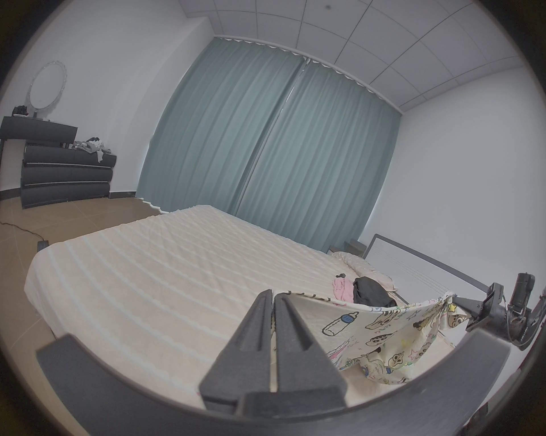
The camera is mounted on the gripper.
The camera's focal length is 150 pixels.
Q1. please estimate depth for the spot at pixel (248, 295)
I need it in cm. Round it.
A1. ~49 cm.

Q2. Nearer to camera: the spot at pixel (390, 198), or the spot at pixel (379, 264)?
A2. The spot at pixel (379, 264).

Q3. depth from camera for the spot at pixel (144, 285)
I need it in cm. Round it.
A3. ~31 cm.

